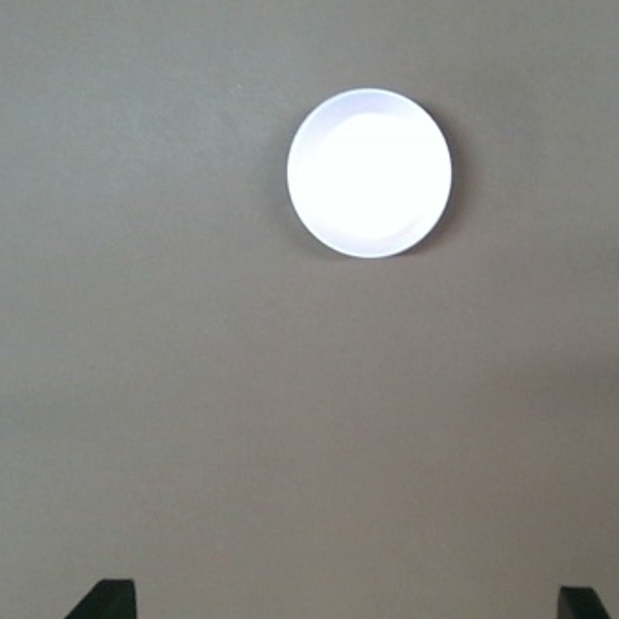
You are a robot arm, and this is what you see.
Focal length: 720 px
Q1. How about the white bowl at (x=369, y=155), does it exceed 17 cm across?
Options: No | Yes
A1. No

